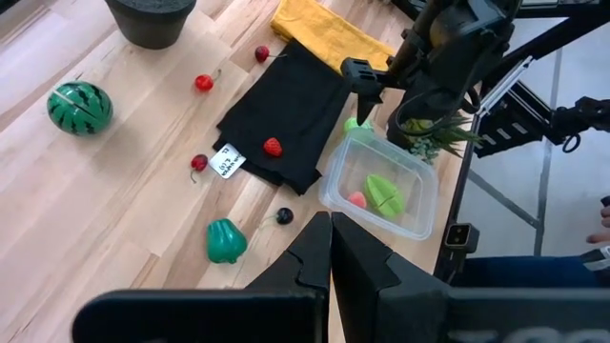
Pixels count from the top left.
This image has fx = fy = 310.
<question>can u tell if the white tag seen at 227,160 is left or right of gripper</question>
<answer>left</answer>
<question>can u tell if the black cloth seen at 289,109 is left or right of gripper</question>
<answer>left</answer>
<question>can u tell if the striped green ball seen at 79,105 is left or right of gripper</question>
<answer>left</answer>
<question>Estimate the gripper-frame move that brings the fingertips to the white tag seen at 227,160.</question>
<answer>left: 12.5cm; down: 7.7cm; forward: 32.5cm</answer>
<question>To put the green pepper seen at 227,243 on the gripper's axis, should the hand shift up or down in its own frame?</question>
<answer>down</answer>
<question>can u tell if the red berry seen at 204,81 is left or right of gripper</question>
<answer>left</answer>
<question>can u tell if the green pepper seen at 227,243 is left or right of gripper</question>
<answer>left</answer>
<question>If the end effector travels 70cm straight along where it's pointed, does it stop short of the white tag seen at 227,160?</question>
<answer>nope</answer>
